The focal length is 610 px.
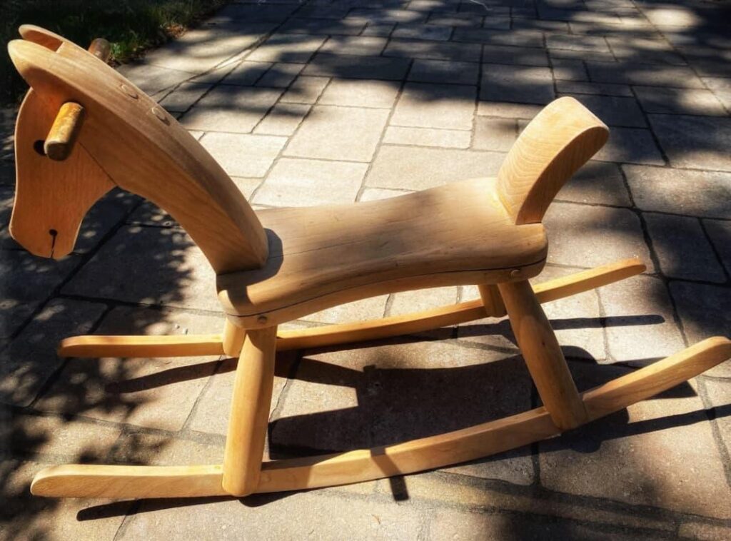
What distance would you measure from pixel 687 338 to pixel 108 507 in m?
1.60

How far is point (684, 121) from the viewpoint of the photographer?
9.64ft

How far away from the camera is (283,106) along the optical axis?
10.3ft

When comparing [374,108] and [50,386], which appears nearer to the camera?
[50,386]

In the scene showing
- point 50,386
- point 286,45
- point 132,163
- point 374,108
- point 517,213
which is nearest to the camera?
point 132,163

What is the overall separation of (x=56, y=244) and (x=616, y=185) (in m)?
2.12

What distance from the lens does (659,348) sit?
1738 millimetres

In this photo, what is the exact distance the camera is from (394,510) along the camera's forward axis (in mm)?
1356

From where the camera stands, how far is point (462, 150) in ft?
8.93

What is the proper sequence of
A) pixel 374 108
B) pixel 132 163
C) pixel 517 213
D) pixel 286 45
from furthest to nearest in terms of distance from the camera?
pixel 286 45 → pixel 374 108 → pixel 517 213 → pixel 132 163

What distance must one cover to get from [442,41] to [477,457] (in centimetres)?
310

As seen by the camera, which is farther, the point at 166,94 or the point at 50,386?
the point at 166,94

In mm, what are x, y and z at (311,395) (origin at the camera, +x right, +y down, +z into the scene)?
(-144, 332, 1626)

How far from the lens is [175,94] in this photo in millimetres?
3244

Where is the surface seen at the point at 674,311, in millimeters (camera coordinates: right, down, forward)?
(947, 126, 1866)

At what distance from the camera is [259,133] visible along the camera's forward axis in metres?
2.89

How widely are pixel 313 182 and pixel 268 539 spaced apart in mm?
1533

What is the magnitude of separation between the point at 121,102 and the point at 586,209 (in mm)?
1849

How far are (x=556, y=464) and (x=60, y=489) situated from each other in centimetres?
111

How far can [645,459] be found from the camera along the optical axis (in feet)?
4.73

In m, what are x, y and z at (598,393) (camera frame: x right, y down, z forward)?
(0.56, 0.30, 1.47)

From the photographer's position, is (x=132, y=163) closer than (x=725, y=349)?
Yes

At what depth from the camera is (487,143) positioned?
2.78m
